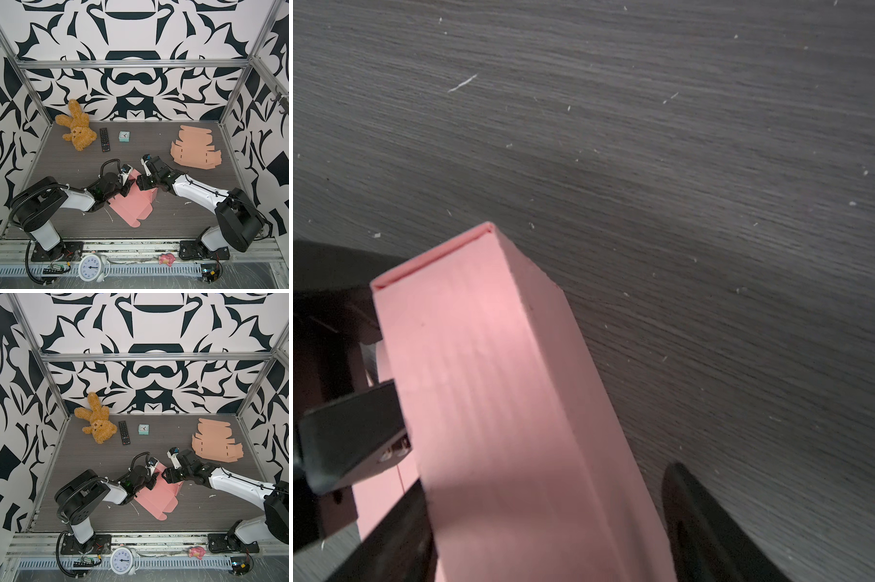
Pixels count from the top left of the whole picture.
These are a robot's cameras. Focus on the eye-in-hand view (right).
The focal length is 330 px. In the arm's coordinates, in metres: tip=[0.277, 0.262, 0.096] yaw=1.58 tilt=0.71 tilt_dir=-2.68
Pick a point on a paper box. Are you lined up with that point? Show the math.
Paper box: at (505, 403)
Where the gripper would land if lowered straight down: (552, 480)
Error right in the image ≈ -0.008 m
Error up in the image ≈ 0.022 m
Image right, in the arm's axes = (cos(yaw), sin(yaw)) = (cos(1.58), sin(1.58)) = (-0.009, 1.000)
Image up, in the arm's axes = (-sin(yaw), cos(yaw)) = (-1.000, -0.009)
Move = error right · image right + error up · image up = -0.008 · (-0.009, 1.000) + 0.022 · (-1.000, -0.009) = (-0.022, -0.008) m
Goal = tip + move = (0.277, 0.262) + (-0.022, -0.008) = (0.255, 0.254) m
Distance to move = √((-0.022)² + (-0.008)²) = 0.023 m
Lined up (within 0.02 m)? 0.023 ≥ 0.02, so no
